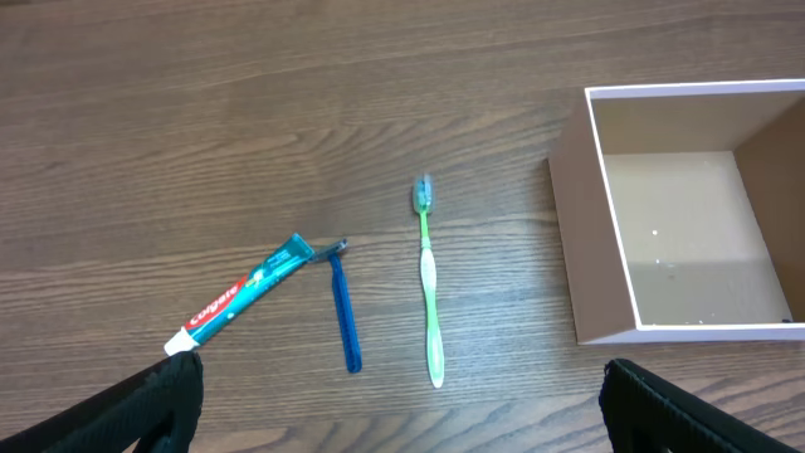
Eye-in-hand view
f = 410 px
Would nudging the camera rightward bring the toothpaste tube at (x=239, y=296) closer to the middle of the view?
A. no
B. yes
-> A.
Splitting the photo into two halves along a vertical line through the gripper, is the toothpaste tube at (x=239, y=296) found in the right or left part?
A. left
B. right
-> A.
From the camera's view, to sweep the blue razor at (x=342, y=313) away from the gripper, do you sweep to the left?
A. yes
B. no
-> A.
